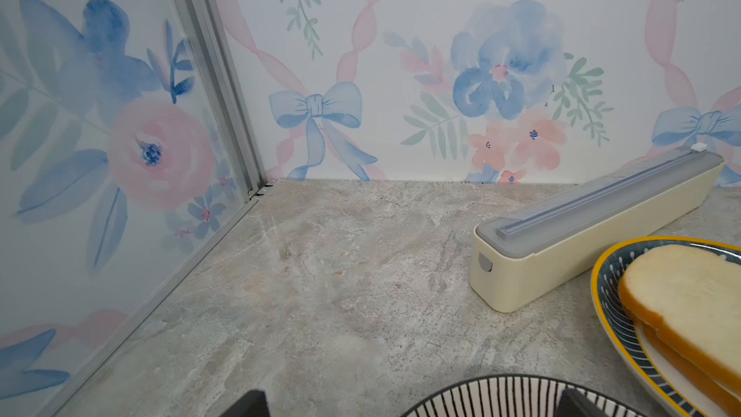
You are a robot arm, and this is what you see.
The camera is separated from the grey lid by twenty-six centimetres.
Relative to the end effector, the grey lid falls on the right.
